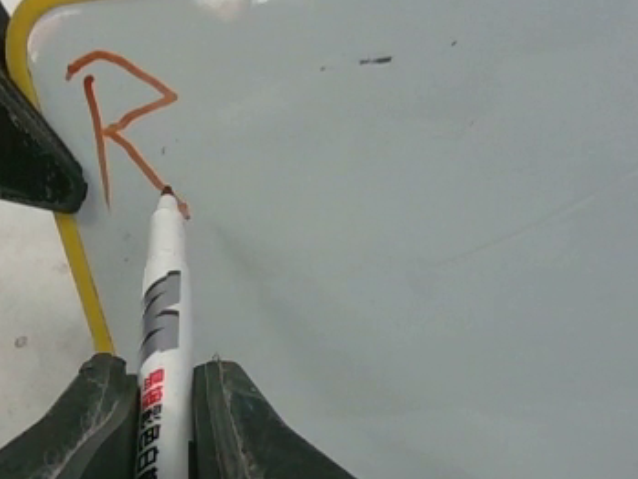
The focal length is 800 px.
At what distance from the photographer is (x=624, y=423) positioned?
23.5cm

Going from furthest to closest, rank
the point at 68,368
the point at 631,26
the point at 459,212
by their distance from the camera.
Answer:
the point at 68,368 > the point at 459,212 > the point at 631,26

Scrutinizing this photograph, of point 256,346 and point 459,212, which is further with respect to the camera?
point 256,346

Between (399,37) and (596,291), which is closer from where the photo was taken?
(399,37)

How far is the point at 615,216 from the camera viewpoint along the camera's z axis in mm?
204

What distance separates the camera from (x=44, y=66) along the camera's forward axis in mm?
203

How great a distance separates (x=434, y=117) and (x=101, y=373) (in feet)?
0.360

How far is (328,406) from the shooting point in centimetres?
24.8

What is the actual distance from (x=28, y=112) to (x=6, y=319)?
225 millimetres

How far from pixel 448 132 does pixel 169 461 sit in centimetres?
11.6

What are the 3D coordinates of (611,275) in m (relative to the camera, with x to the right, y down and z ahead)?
(0.071, 0.009, 0.212)

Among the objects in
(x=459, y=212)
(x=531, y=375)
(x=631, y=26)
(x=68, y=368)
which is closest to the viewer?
(x=631, y=26)

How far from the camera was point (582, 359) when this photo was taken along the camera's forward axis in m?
0.226

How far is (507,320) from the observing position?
223 mm

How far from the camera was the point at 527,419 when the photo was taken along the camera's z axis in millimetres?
239

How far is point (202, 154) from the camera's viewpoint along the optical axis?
21.0 centimetres

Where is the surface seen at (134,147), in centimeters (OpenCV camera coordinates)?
(-5.0, -2.5, 21.2)

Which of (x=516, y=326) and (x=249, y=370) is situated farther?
(x=249, y=370)

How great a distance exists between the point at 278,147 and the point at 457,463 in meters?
0.116

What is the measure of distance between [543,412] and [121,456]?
0.162 meters

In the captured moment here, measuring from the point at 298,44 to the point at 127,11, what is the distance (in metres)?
0.043

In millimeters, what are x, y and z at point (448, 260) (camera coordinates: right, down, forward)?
(33, 6, 216)

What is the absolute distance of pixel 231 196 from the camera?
215 millimetres
